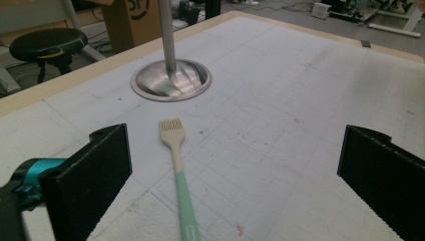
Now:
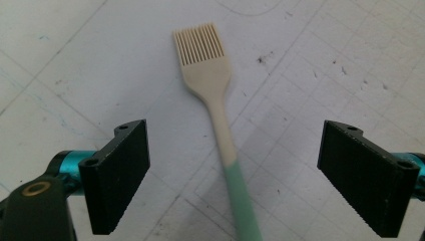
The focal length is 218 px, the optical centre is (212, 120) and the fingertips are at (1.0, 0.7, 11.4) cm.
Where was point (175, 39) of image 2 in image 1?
[160, 123]
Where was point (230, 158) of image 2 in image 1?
[179, 171]
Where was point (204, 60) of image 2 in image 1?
[172, 129]
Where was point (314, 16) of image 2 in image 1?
[228, 117]
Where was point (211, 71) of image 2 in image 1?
[175, 133]
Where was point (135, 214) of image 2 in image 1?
[118, 199]
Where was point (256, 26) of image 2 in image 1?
[200, 120]
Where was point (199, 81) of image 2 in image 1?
[169, 137]
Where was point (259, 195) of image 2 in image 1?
[194, 191]
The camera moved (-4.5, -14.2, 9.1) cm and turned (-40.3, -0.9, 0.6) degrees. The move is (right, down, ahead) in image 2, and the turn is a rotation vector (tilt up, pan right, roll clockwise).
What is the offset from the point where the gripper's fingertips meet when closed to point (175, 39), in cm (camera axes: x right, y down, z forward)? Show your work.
Same point in image 1: (160, 123)
Lens distortion: small
Corrected for the turn = (160, 123) rotated by (40.3, 0.9, -0.6) degrees = (148, -59)
Parallax in y = -59 - 39 = -98 px
Pixels from centre = -59 - 120 = -179 px
Depth = (focal length * move down - pixels from centre * move ahead) / parallax = (218 * (-14.2) - (-179) * 9.1) / (-98) = (-3095.6 - (-1628.9)) / (-98) = -1466.7 / (-98) = 15.0 cm
Right of the camera = (x - centre x) * depth / focal length = (175 - 212) * 15.0 / 218 = -2.5 cm
Down from the camera = (y - centre y) * depth / focal length = (39 - 120) * 15.0 / 218 = -5.6 cm
From the fingertips = (right, down, depth) - fingertips = (-2.5, -5.6, 15.0) - (1.0, 0.7, 11.4) = (-3.5, -6.3, 3.6) cm
Between the fingers? no
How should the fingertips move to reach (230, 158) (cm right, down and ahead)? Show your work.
Same point in image 1: (179, 171)
Lens distortion: small
Corrected for the turn = (179, 171) rotated by (40.3, 0.9, -0.6) degrees = (179, 9)
Parallax in y = 9 - 158 = -149 px
Pixels from centre = 9 - 120 = -111 px
Depth = (focal length * move down - pixels from centre * move ahead) / parallax = (218 * (-14.2) - (-111) * 9.1) / (-149) = (-3095.6 - (-1010.1)) / (-149) = -2085.5 / (-149) = 14.0 cm
Right of the camera = (x - centre x) * depth / focal length = (230 - 212) * 14.0 / 218 = 1.2 cm
Down from the camera = (y - centre y) * depth / focal length = (158 - 120) * 14.0 / 218 = 2.4 cm
From the fingertips = (right, down, depth) - fingertips = (1.2, 2.4, 14.0) - (1.0, 0.7, 11.4) = (0.2, 1.7, 2.6) cm
Between the fingers? no
